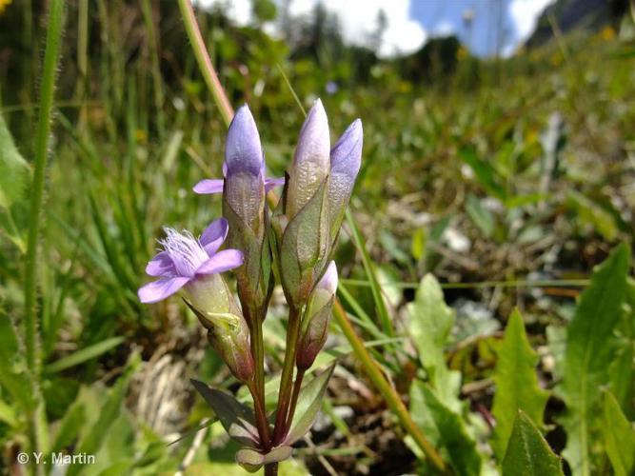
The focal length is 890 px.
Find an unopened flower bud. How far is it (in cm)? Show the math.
Pixel: (245, 170)
Endpoints: (241, 108), (254, 233)
Span in pixels = √((254 − 241)² + (233 − 108)²) = 126 px
Physical span ≈ 1.9 cm
Depth = focal length × physical span ÷ span in pixels = 890 × 1.9 ÷ 126 = 13.4 cm
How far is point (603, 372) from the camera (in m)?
0.195
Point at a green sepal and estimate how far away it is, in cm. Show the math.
Pixel: (305, 247)
Endpoints: (291, 304), (326, 179)
Span in pixels = √((326 − 291)² + (304 − 179)²) = 130 px
Physical span ≈ 1.9 cm
Depth = focal length × physical span ÷ span in pixels = 890 × 1.9 ÷ 130 = 13.0 cm
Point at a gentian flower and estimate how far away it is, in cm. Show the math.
Pixel: (315, 202)
Endpoints: (292, 301), (321, 103)
Span in pixels = √((321 − 292)² + (301 − 103)²) = 200 px
Physical span ≈ 3.1 cm
Depth = focal length × physical span ÷ span in pixels = 890 × 3.1 ÷ 200 = 13.8 cm
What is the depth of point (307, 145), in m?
0.136
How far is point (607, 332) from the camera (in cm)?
19.5
